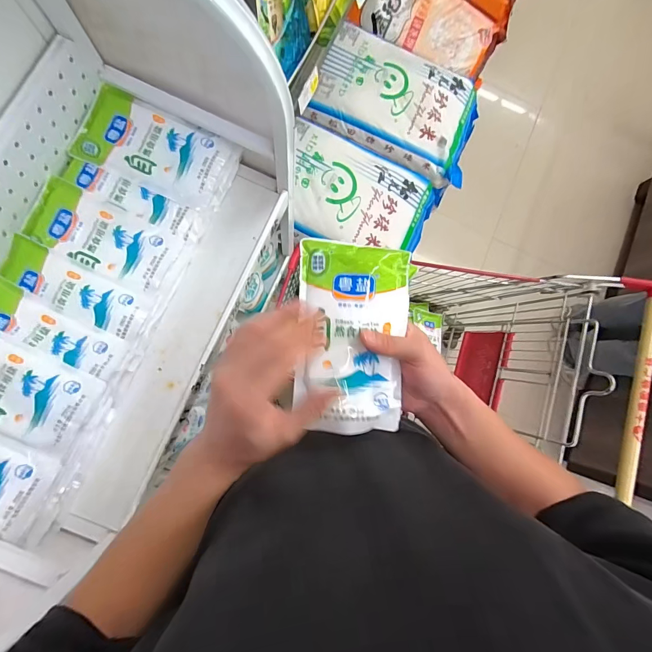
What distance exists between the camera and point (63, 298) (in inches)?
17.41

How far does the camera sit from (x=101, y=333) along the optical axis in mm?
444

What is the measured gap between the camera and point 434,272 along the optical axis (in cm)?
90.8

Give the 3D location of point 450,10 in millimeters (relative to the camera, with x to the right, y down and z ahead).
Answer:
(453, -1147, 1260)

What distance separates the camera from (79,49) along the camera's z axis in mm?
437

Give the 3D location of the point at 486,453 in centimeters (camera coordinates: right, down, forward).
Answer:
(17.0, 13.5, 36.6)

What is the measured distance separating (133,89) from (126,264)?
244mm

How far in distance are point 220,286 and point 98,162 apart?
0.746 feet

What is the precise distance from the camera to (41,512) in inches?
16.60

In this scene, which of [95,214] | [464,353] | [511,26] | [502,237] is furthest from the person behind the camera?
[511,26]

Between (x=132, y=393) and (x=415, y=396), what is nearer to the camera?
(x=415, y=396)

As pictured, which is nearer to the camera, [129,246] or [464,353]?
[129,246]

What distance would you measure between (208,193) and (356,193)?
61.3cm

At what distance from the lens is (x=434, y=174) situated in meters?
1.074

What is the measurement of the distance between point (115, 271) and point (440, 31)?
4.721 feet

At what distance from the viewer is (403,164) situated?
3.506ft

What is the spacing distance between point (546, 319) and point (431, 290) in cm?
30.6

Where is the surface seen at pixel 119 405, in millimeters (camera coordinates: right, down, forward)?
(-296, 113, 495)

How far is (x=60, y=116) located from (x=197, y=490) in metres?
0.491

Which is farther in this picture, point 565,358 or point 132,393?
point 565,358

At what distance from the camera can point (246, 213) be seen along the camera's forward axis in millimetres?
559

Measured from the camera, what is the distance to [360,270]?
13.67 inches

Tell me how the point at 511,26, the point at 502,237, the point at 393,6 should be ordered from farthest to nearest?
the point at 511,26, the point at 502,237, the point at 393,6
